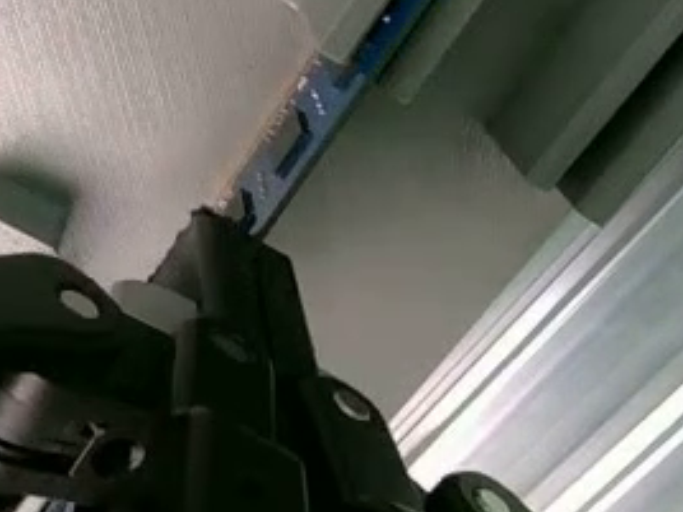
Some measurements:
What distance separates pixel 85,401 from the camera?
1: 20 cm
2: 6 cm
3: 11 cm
3

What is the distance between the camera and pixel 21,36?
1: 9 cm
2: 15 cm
2

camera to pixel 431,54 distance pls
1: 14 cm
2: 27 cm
1

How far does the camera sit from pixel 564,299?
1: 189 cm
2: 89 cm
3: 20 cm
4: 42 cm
3

